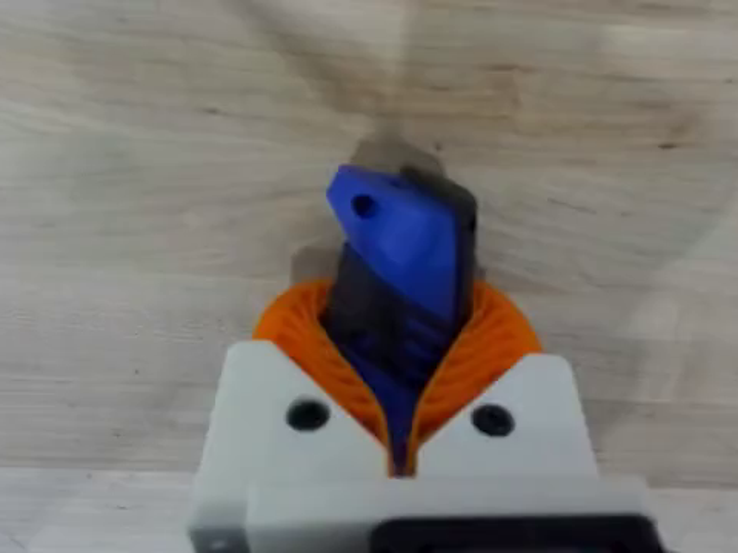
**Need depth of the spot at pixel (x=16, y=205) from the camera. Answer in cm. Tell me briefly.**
18.4 cm, roughly.

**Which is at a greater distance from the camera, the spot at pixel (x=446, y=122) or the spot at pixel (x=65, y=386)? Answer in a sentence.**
The spot at pixel (x=65, y=386) lies farther out.

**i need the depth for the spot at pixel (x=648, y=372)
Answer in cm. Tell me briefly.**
Estimated at 21.1 cm.

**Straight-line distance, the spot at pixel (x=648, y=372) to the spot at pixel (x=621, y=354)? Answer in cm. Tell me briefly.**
About 1.4 cm.

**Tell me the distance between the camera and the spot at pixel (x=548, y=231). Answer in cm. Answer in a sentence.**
The camera is 18.8 cm from the spot at pixel (x=548, y=231).

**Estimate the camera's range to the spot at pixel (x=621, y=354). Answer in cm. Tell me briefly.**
Roughly 20.8 cm.

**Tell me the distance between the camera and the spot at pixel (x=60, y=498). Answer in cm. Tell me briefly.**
23.5 cm or so.

